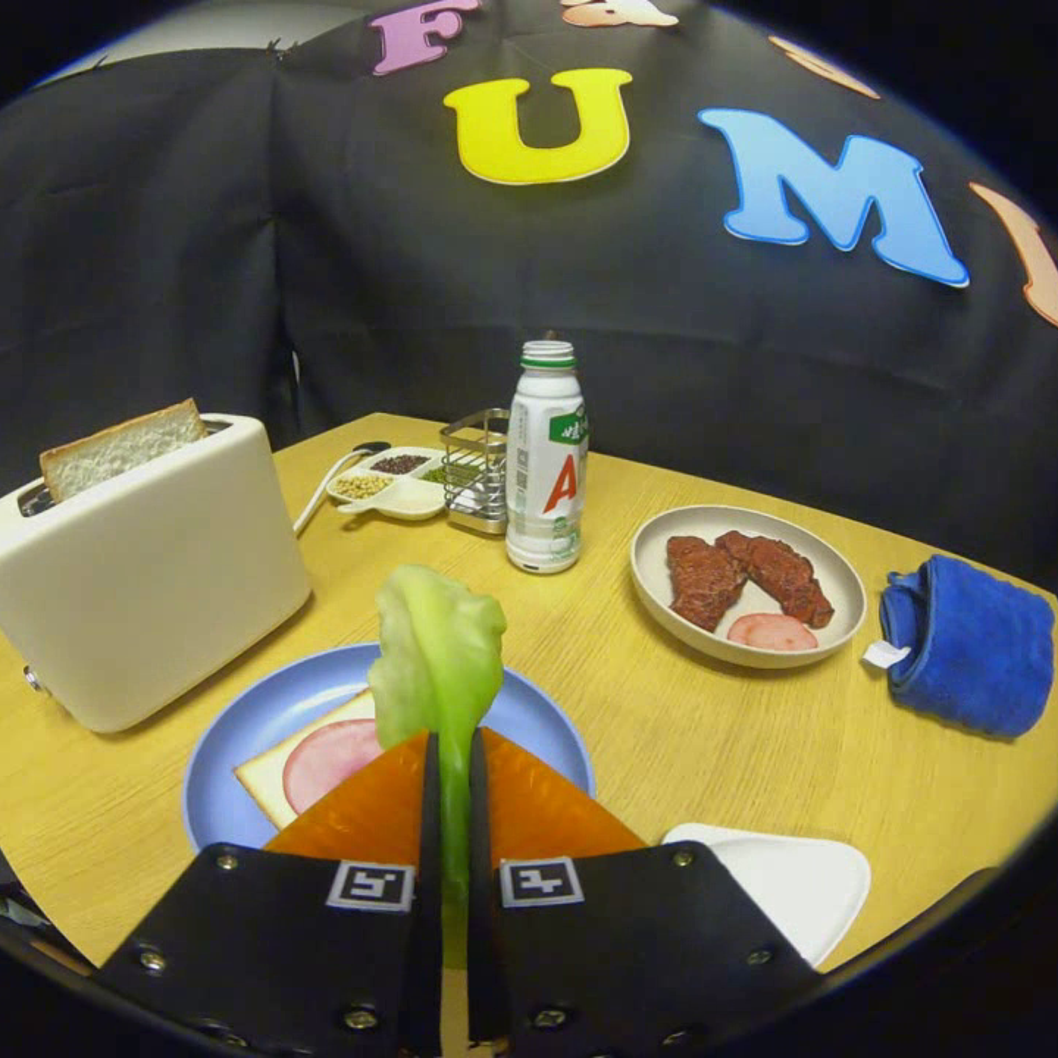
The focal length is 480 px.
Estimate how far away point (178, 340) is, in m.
0.733
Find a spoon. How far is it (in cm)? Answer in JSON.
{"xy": [319, 492], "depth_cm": 53.0}
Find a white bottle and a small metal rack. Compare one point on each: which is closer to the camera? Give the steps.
White bottle: pixel (545, 468), depth ≈ 34.4 cm
Small metal rack: pixel (476, 470), depth ≈ 45.4 cm
Comparison: 34.4 < 45.4
Answer: white bottle
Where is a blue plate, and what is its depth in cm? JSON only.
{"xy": [269, 709], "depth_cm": 27.1}
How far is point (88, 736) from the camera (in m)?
0.254
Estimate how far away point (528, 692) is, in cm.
25.9
